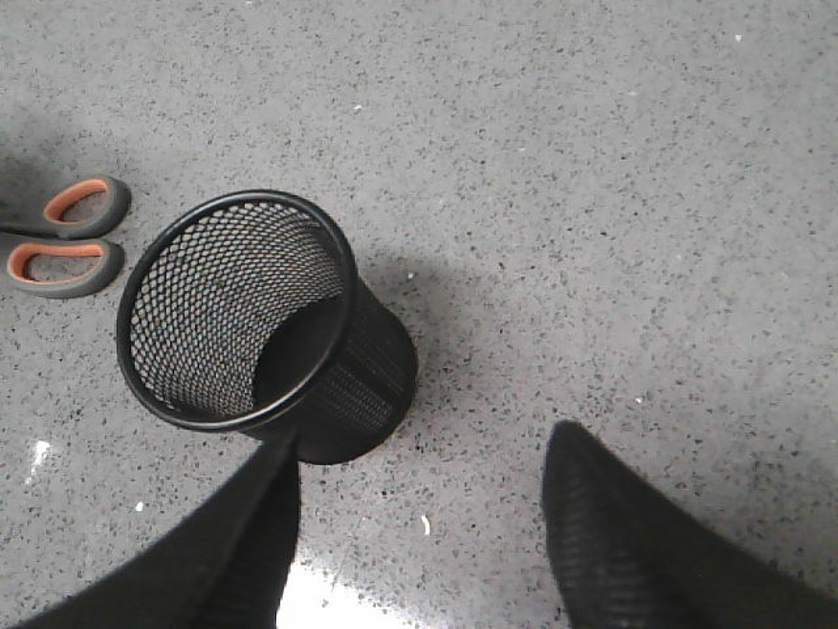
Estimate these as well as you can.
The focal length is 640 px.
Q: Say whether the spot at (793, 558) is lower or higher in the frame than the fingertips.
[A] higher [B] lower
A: [B] lower
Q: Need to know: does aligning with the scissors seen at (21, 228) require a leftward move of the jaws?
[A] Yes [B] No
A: [A] Yes
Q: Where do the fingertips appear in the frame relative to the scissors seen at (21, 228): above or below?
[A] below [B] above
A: [A] below
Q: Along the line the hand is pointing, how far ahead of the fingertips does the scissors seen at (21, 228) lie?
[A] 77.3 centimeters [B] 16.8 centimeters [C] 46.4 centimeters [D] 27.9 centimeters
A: [D] 27.9 centimeters
